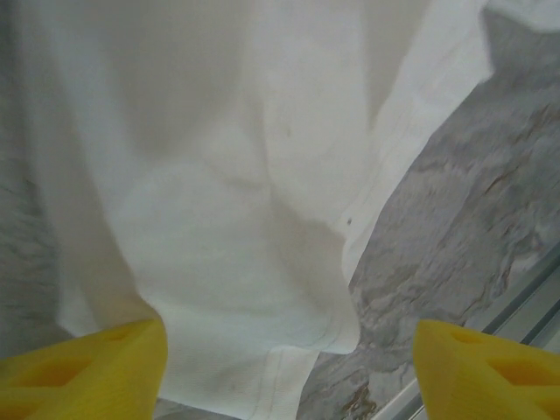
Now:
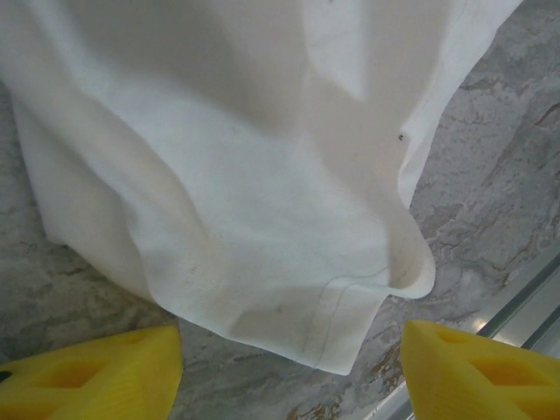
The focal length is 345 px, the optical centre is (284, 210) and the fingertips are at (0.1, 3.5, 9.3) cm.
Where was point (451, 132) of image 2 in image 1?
[408, 205]
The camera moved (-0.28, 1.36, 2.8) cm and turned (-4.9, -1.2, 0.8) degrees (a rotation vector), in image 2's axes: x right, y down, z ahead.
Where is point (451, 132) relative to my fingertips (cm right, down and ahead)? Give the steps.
Same point in image 1: (408, 205)
Lens distortion: small
Without the rotation = (408, 205) rotated by (4.9, 1.2, -0.8) degrees = (417, 173)
Disparity in y = 173 - 132 = 41 px
Pixels from centre = 173 - 210 = -37 px
Depth = (focal length × move down - pixels from centre × move ahead) / disparity = (345 × 1.36 - (-37) × 2.8) / 41 = (469.2 - (-103.6)) / 41 = 572.8 / 41 = 14.0 cm
Right of the camera = (x - centre x) × depth / focal length = (451 - 284) × 14.0 / 345 = 6.8 cm
Down from the camera = (y - centre y) × depth / focal length = (132 - 210) × 14.0 / 345 = -3.2 cm
Offset = (right, down, depth) - fingertips = (6.8, -3.2, 14.0) - (0.1, 3.5, 9.3) = (6.7, -6.7, 4.7) cm
Would the fingertips close on that exact spot? no
